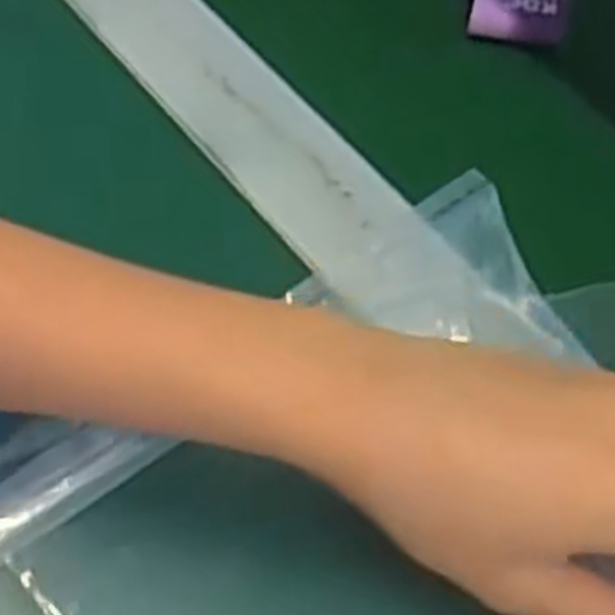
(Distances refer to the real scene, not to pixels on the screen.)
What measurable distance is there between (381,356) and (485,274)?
0.104 meters

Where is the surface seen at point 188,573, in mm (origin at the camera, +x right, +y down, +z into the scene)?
(-38, 84, 350)

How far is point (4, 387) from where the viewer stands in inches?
12.73

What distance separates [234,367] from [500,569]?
89 mm

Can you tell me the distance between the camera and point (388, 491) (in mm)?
302

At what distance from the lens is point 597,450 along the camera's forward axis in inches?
11.40

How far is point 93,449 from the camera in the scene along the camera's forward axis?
0.342m

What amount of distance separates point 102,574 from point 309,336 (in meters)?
0.106

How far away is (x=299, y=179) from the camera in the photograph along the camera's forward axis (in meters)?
0.462

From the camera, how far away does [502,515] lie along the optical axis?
0.296 m

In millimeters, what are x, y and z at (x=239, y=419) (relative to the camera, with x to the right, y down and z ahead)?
(-19, 31, 307)

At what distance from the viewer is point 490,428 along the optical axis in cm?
29.3

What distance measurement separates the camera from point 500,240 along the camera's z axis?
1.315 feet

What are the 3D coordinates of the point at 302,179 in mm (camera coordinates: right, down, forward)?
(-2, -51, 463)

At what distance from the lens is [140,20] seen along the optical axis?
512 mm
